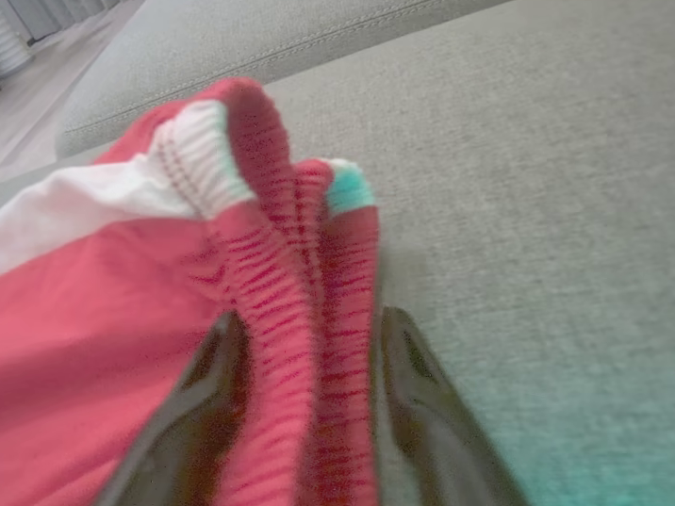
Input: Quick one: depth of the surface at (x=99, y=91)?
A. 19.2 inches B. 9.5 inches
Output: A.
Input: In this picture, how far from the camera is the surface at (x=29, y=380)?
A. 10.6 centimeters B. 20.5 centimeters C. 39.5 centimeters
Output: A.
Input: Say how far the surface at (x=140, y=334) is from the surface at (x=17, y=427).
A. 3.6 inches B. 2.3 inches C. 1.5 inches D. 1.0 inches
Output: C.
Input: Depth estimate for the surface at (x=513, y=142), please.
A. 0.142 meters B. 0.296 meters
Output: A.
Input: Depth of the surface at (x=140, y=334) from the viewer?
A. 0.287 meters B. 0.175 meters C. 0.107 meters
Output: C.
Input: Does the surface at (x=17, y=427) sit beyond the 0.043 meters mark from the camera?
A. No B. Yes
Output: B.
